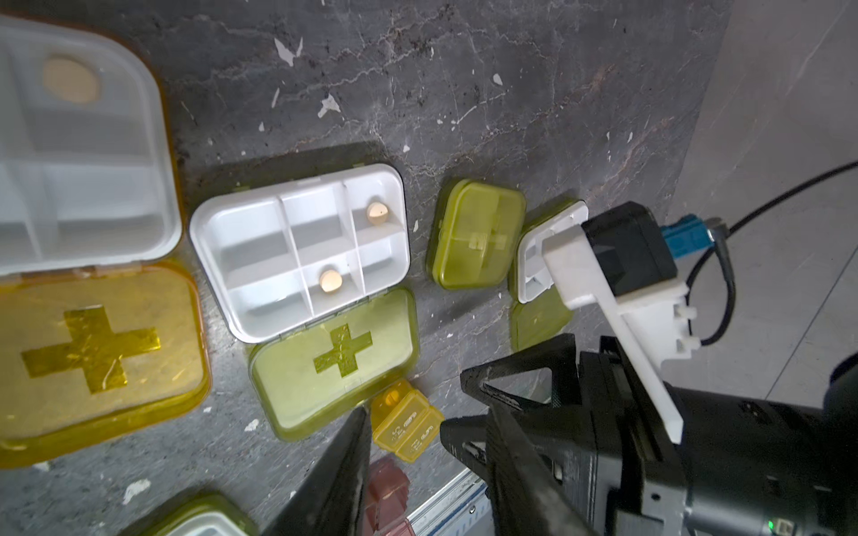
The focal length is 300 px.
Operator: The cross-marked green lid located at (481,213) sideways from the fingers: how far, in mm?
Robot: Estimate: 34 millimeters right.
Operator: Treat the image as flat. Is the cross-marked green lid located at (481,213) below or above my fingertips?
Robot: In the image, the cross-marked green lid located at (481,213) is above the fingertips.
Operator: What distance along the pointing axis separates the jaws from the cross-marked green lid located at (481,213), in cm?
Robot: 12.0 centimeters from the fingertips.
